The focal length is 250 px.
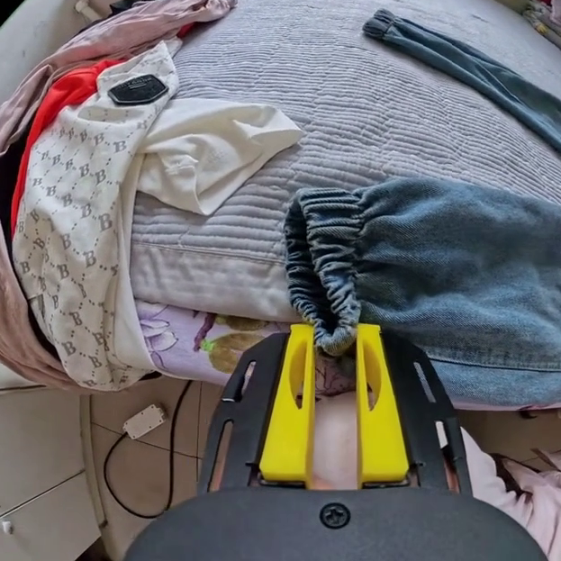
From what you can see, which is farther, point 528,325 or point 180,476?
point 180,476

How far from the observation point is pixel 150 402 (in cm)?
86.9

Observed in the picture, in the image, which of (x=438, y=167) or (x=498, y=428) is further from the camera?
(x=498, y=428)

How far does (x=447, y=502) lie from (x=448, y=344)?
0.199 metres

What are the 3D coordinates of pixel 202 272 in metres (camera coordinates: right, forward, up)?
(-0.075, 0.243, 0.009)

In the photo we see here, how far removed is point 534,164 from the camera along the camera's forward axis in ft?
0.809

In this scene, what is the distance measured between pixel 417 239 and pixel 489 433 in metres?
1.043

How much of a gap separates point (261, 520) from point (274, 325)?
19.5 cm

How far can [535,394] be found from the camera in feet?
0.544

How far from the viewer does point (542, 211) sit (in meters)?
0.182

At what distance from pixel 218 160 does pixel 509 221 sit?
0.994 ft

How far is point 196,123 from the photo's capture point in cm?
24.3

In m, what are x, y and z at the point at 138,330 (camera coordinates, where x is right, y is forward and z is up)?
(-0.148, 0.242, -0.045)

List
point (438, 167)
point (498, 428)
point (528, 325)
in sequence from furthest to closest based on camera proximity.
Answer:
point (498, 428) > point (438, 167) > point (528, 325)

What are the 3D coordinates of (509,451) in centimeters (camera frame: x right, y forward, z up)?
(93.2, 60.0, -70.7)

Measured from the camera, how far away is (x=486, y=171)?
0.242m

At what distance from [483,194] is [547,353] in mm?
199

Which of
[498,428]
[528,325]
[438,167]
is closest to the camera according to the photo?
[528,325]

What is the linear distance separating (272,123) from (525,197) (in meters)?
0.289

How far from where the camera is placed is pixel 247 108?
24.0cm

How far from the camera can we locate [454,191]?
194 mm

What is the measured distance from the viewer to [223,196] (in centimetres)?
24.7

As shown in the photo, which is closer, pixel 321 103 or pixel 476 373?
pixel 476 373
